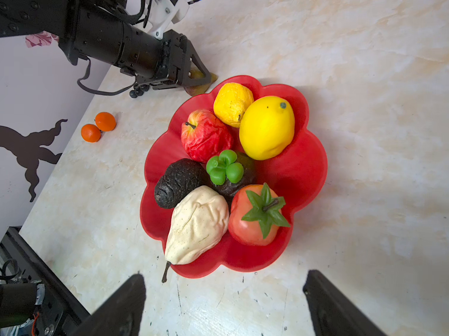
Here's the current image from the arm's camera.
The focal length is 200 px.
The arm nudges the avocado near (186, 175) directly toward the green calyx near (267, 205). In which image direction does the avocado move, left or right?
right
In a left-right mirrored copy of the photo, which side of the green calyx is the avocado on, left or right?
right
